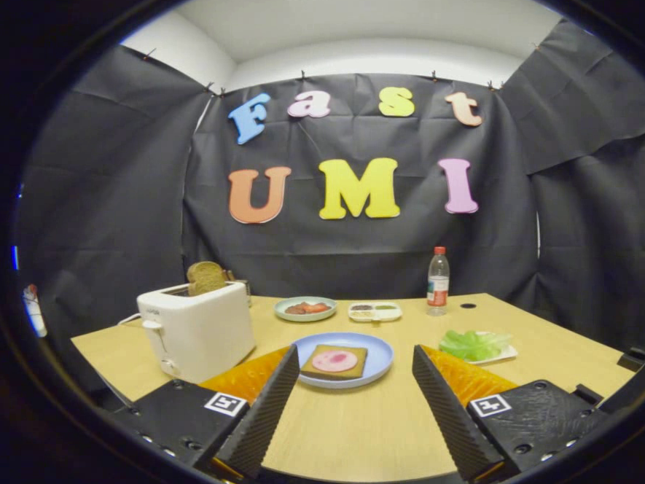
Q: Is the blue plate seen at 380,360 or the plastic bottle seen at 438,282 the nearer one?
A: The blue plate is nearer the lens.
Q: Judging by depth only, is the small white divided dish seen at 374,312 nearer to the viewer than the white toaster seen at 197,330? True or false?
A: false
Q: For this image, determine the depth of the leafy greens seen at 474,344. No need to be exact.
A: 344mm or so.
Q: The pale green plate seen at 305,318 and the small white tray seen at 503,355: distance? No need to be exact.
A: Approximately 506mm.
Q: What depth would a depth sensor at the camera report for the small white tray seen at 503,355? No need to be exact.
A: It's roughly 285mm from the lens.
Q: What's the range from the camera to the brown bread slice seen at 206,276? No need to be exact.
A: It's 384mm away.
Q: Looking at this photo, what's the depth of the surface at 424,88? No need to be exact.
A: About 952mm.
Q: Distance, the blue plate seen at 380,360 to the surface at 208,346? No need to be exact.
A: Around 294mm, point to point.
